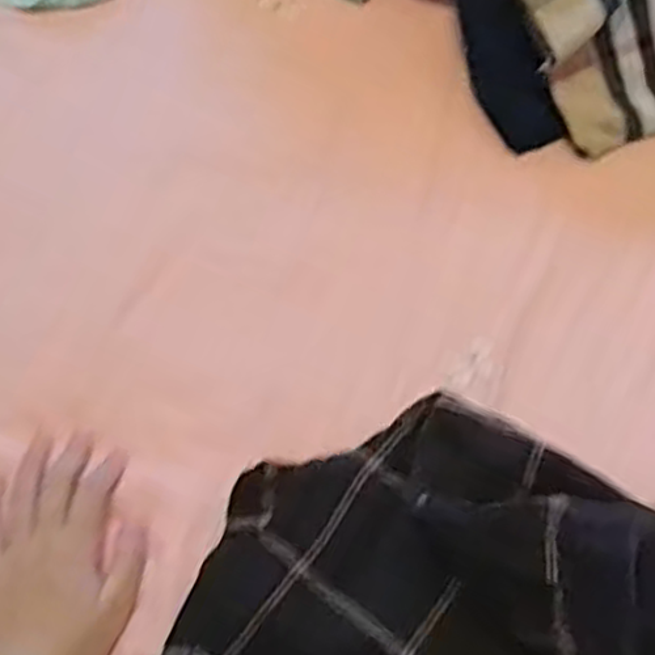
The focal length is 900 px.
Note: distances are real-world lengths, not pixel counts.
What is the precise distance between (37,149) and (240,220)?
163 mm

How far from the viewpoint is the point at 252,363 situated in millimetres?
594

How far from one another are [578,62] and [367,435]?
0.318 meters

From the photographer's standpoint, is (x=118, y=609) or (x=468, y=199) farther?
(x=468, y=199)

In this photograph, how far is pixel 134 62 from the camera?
697 mm

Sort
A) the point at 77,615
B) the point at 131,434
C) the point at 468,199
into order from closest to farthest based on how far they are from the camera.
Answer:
the point at 77,615 < the point at 131,434 < the point at 468,199

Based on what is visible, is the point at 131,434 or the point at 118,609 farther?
the point at 131,434

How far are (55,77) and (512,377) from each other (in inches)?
16.25

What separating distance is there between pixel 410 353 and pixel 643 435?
0.158 metres

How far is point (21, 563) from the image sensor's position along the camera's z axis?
53.0 centimetres

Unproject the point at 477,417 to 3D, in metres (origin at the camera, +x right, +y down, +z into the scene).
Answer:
(0.088, 0.052, 0.523)

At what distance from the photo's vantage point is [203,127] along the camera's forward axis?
0.672 metres

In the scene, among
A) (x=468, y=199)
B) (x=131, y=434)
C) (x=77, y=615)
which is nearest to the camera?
(x=77, y=615)

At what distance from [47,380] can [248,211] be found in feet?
0.587

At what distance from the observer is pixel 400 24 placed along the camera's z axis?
714mm

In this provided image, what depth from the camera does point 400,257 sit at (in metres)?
0.626

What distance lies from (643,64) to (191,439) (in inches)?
16.54

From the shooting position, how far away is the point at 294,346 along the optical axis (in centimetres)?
59.7

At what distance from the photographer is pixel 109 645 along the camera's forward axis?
20.74 inches

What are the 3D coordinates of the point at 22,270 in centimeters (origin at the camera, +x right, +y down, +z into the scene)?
(-21.2, -4.1, 63.4)

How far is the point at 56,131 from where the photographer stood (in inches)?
26.48

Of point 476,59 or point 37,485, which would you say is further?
point 476,59

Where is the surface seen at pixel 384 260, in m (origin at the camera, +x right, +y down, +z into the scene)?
(0.040, -0.048, 0.626)
